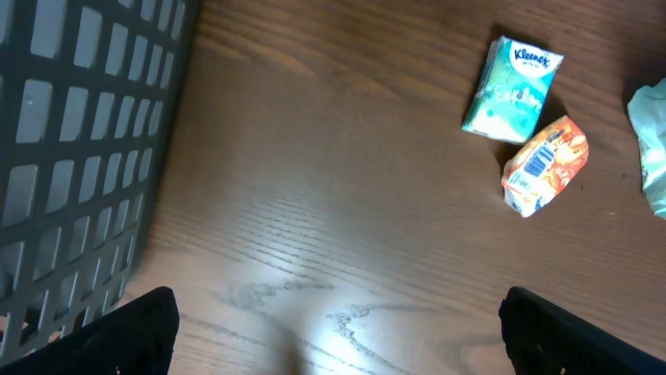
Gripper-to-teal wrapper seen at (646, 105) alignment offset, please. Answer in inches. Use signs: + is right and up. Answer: [+10.0, +0.5]
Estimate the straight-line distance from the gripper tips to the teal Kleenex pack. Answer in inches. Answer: 9.9
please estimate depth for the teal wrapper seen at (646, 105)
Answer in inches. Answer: 10.7
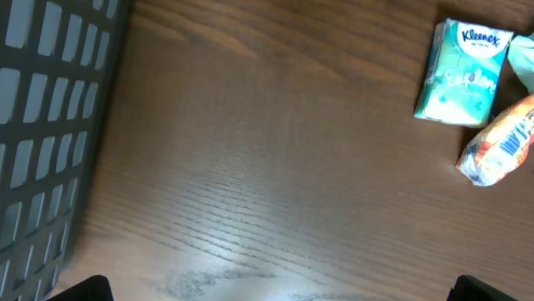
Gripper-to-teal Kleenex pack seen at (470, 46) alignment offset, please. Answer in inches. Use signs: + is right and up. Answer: [+5.6, +1.7]
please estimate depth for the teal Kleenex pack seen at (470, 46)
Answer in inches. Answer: 10.1
